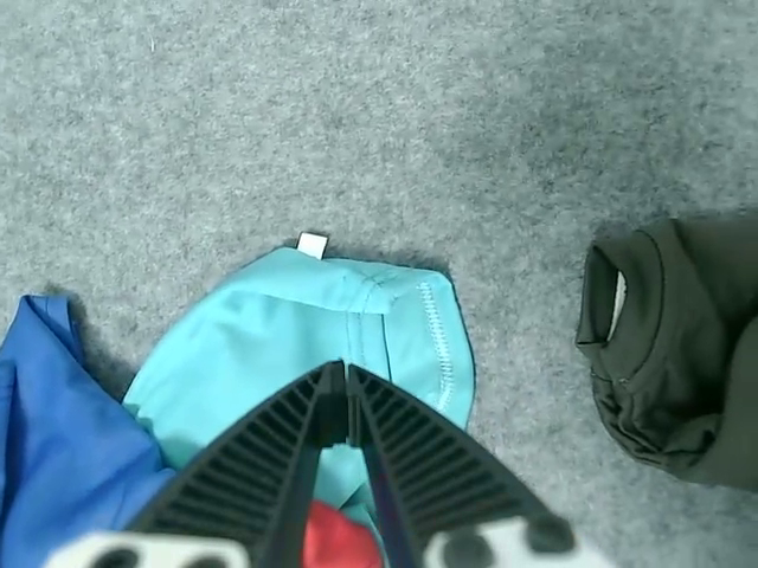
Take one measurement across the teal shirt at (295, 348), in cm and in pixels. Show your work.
Actual span ≈ 15.4 cm
Opposite edges: (139, 371), (463, 324)
Apparent span = sqrt((463 - 139)^2 + (371 - 324)^2) = 327 px
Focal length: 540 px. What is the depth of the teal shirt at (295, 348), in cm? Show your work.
Distance from the camera = focal length * actual span / apparent span = 540 * 15.4 / 327 = 25.4 cm
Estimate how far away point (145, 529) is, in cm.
8.0
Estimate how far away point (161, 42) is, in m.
0.256
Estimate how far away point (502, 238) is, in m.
0.236
